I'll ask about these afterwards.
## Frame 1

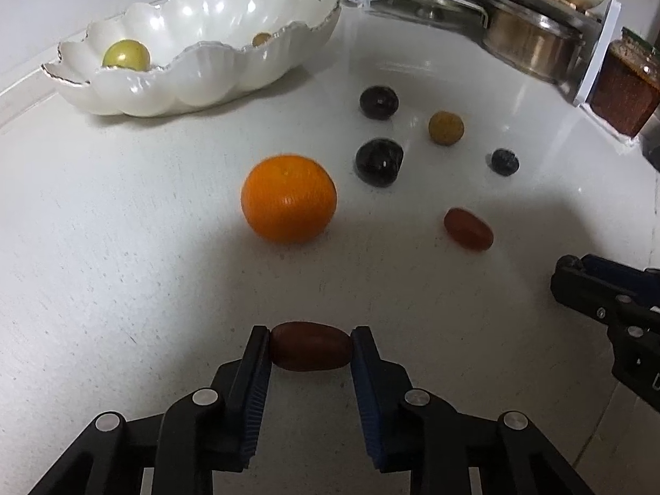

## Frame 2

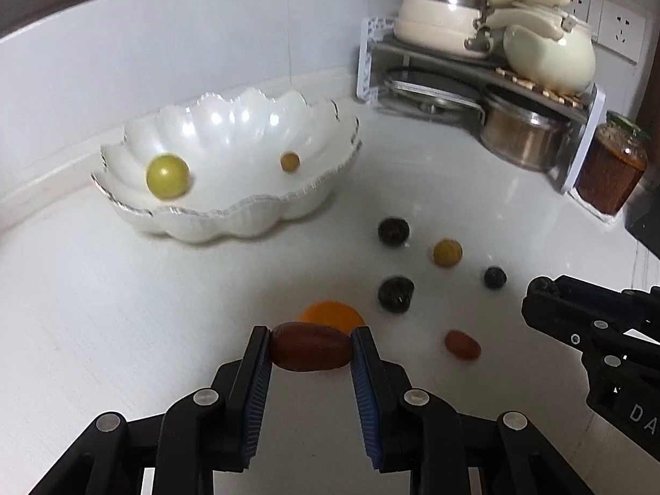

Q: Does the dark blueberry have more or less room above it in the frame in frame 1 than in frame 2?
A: less
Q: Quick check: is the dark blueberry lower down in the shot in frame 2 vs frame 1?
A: yes
